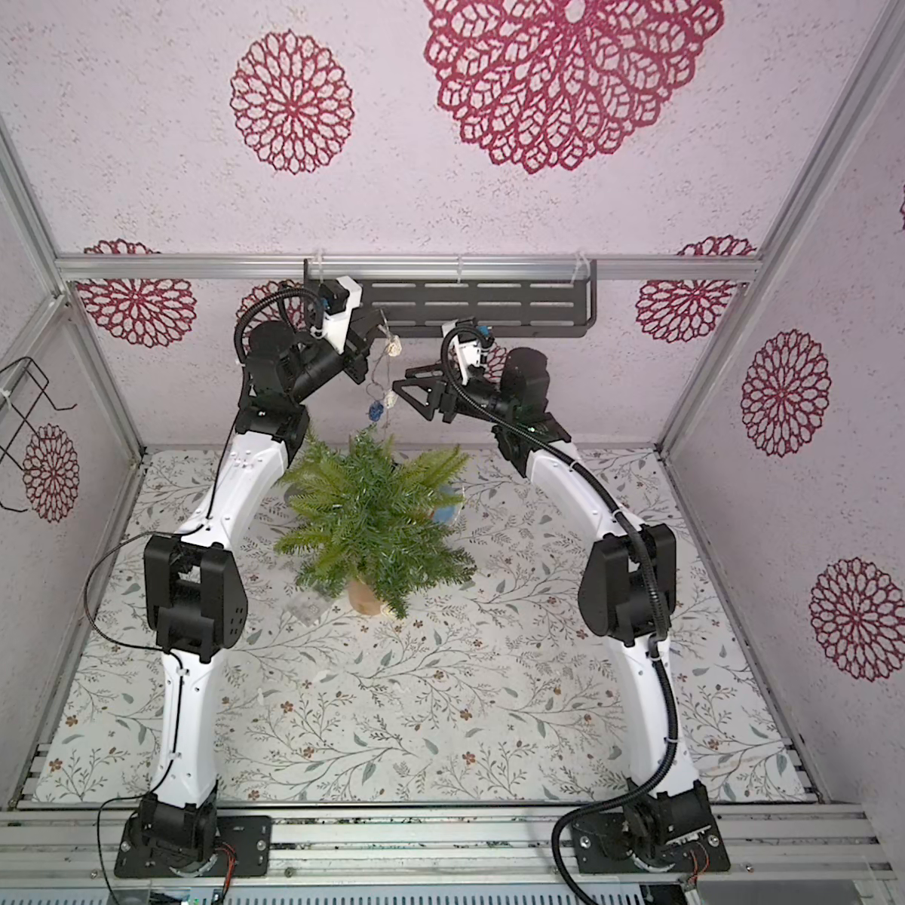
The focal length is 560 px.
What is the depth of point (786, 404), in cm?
93.4
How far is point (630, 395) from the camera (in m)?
1.195
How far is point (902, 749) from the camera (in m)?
0.730
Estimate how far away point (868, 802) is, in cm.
77.9
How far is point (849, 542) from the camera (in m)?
0.809
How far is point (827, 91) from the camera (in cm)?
77.3
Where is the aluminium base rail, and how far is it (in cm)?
(4, 844), 76.8 cm
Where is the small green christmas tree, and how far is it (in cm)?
(369, 526), 75.1 cm
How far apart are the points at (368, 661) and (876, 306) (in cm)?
89.1
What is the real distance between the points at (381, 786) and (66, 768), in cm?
46.1
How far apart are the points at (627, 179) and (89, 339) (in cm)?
95.2
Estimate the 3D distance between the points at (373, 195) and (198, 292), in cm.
35.1
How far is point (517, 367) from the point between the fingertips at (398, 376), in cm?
19.8
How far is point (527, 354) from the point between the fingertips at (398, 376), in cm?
20.3
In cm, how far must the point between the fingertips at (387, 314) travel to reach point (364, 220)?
21.3
